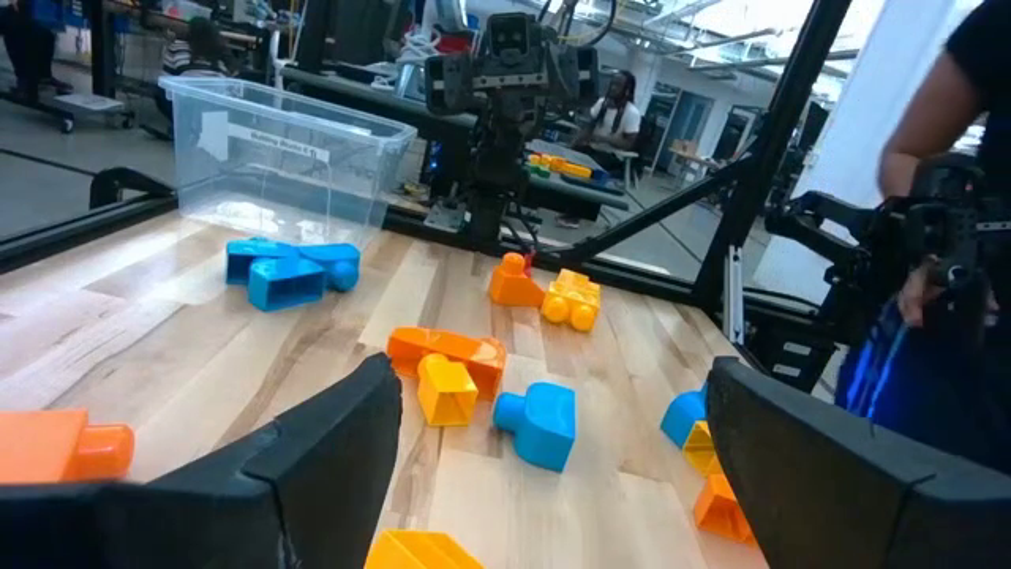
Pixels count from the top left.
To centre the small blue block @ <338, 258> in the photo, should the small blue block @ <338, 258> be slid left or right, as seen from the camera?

right

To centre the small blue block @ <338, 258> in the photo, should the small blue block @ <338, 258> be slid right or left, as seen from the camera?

right

